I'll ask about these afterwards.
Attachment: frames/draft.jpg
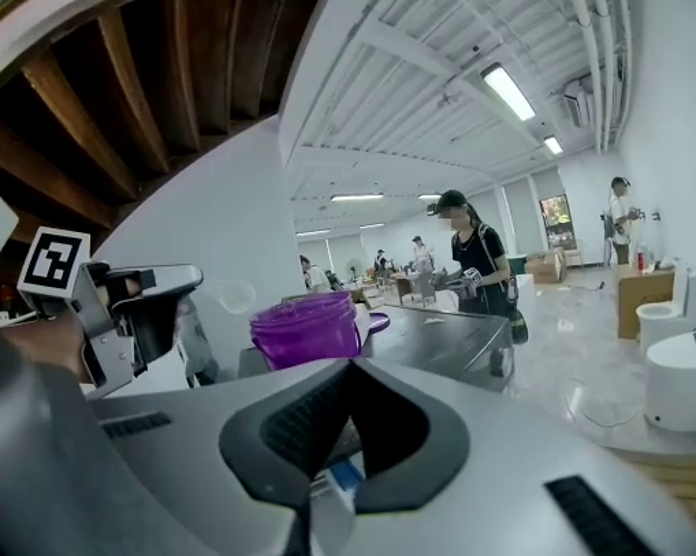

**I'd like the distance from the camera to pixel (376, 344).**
51 cm

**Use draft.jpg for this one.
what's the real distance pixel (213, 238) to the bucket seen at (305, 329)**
152 cm

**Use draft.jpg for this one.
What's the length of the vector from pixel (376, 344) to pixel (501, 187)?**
553 cm

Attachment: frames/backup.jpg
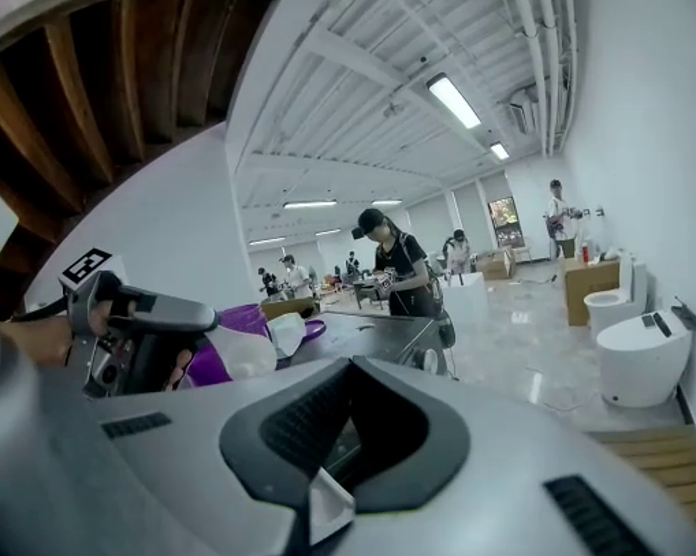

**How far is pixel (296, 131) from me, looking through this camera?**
202 cm

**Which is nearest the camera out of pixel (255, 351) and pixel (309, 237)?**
Pixel (255, 351)

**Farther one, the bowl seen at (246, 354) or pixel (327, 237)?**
Pixel (327, 237)

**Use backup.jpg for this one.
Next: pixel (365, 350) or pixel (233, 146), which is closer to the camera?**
Pixel (365, 350)

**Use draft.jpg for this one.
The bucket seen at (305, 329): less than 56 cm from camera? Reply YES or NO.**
YES

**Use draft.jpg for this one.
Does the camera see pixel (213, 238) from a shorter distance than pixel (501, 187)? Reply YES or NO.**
YES

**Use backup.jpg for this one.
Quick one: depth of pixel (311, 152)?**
258 cm

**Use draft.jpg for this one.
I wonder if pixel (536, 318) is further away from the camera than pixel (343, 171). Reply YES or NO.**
NO

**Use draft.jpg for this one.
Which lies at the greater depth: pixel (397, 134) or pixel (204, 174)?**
Pixel (397, 134)

